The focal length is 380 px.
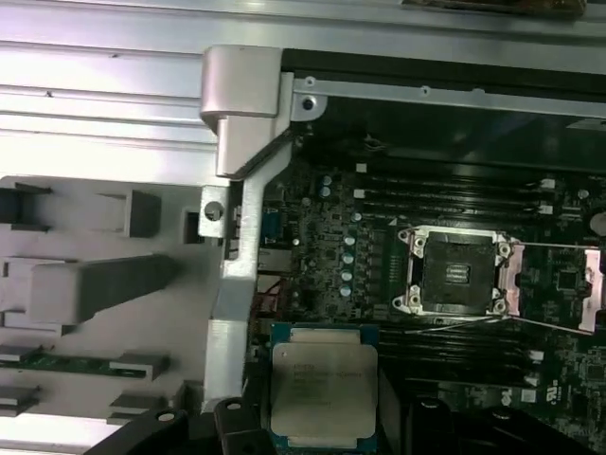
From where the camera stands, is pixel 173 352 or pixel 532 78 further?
pixel 173 352

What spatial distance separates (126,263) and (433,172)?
247 mm

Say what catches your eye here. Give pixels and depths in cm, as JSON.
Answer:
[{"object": "open cpu socket", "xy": [452, 273], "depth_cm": 31.1}]

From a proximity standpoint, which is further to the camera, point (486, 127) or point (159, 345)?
point (159, 345)

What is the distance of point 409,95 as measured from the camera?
164 millimetres

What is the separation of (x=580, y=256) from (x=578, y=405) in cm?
12.5

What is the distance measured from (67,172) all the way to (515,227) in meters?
0.389

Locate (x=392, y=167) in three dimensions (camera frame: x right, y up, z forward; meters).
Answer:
(0.076, 0.055, 0.314)

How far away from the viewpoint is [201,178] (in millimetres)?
326

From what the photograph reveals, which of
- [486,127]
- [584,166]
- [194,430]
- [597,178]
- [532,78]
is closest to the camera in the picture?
[194,430]

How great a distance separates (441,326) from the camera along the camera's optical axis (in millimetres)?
313

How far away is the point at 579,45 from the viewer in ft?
1.115

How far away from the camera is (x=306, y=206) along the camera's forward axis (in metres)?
0.316

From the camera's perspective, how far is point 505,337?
1.020 ft

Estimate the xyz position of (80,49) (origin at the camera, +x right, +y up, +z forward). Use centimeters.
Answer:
(-19.6, 16.2, 32.8)

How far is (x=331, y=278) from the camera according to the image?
1.036ft

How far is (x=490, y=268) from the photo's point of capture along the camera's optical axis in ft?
1.016

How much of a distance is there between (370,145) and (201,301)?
0.623 feet
